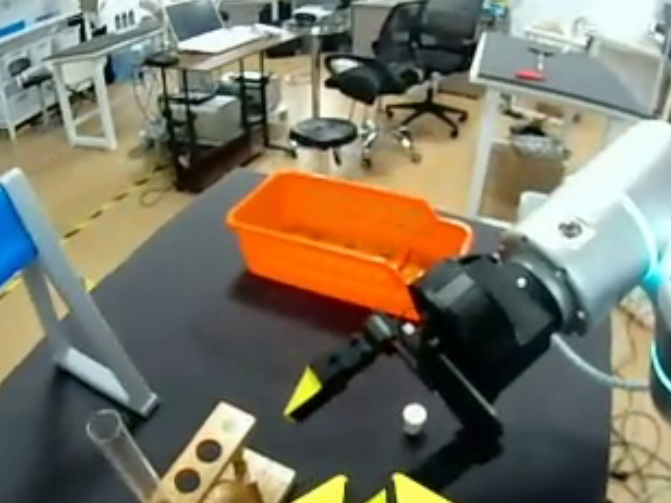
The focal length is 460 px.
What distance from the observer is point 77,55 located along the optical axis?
8.100 feet

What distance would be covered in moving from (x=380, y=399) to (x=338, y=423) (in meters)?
0.053

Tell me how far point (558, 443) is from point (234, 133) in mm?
2619

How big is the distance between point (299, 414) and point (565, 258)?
8.44 inches

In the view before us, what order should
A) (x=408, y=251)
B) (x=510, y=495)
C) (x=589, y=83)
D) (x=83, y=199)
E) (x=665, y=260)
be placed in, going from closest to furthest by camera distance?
(x=665, y=260), (x=510, y=495), (x=408, y=251), (x=589, y=83), (x=83, y=199)

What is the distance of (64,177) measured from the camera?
265.1cm

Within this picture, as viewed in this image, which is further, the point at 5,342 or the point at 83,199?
the point at 83,199

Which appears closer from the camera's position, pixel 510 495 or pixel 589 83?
pixel 510 495

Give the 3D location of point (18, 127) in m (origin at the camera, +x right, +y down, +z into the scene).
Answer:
(-3.108, -1.315, 3.663)

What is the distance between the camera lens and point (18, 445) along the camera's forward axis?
398mm

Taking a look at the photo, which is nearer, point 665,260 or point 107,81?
point 665,260

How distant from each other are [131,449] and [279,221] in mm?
489

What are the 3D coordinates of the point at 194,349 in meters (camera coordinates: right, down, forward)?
(-0.167, 0.112, 0.520)

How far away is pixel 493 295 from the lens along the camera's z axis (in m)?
0.242

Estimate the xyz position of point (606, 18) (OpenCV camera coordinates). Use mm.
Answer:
(2727, -2546, 3788)

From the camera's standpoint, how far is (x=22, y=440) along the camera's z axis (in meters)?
0.403

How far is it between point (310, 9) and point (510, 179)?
1463 mm

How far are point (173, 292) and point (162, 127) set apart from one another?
8.434 ft

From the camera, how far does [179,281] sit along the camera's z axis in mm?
617

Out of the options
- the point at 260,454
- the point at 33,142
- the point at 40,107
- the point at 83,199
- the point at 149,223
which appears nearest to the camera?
the point at 260,454

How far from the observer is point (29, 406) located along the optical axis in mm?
442

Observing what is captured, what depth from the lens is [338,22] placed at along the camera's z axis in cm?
242.1

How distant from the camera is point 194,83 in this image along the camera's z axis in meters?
2.811
